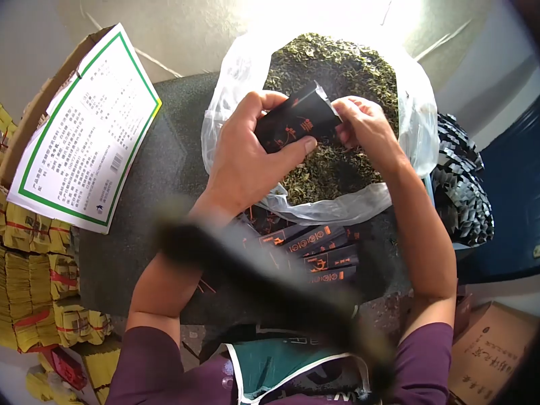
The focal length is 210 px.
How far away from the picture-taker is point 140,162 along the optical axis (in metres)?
0.381

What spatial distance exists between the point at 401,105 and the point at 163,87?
0.563 meters

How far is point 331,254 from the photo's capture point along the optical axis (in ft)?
1.105

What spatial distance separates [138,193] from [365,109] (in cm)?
43.2

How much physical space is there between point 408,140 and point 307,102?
219 mm

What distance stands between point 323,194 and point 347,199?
0.037 metres

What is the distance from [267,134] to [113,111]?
306mm

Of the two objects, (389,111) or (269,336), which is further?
(269,336)

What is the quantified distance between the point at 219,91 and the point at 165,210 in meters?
0.243

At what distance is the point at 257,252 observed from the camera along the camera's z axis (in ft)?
1.098

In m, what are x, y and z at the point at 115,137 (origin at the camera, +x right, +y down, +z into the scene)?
(-0.295, -0.123, 0.302)

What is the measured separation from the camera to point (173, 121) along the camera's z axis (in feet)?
1.373

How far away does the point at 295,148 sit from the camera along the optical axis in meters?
0.190

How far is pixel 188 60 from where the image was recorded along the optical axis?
1.424 feet

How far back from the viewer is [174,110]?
1.395 ft

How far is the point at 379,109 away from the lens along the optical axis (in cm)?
23.9

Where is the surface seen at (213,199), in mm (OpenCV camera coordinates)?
(-55, -3, 197)

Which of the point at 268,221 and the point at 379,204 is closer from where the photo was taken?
the point at 379,204

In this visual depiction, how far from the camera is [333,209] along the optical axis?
0.270 m

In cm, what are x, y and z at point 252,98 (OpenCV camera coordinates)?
(-1.4, -9.7, 17.7)
